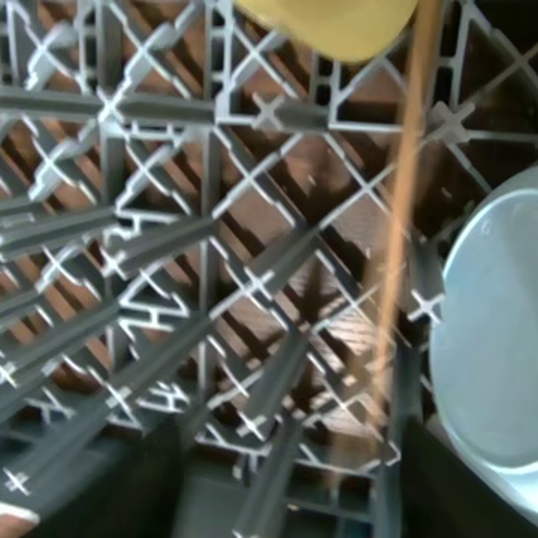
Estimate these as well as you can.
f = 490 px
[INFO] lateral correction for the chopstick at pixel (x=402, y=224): Right
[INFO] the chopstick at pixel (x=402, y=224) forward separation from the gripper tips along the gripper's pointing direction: 132 millimeters
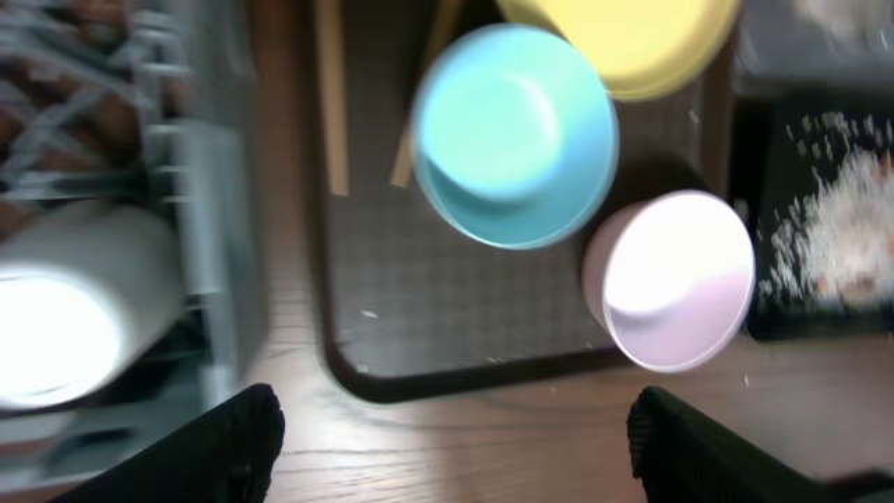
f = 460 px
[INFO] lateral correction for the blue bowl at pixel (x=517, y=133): Right
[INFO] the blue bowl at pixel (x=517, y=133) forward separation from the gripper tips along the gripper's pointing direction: 226 millimeters
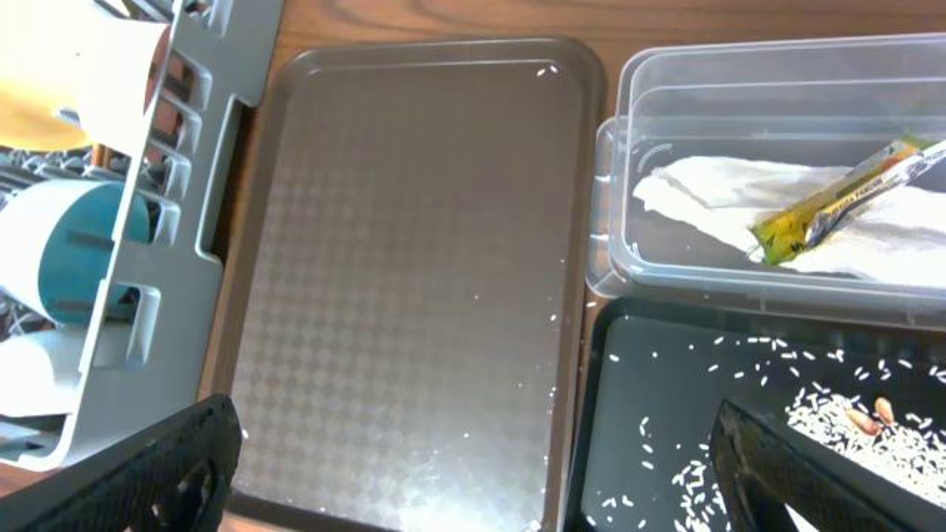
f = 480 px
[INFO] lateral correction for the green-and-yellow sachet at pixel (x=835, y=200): Right
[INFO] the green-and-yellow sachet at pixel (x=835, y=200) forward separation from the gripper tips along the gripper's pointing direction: 205 millimeters
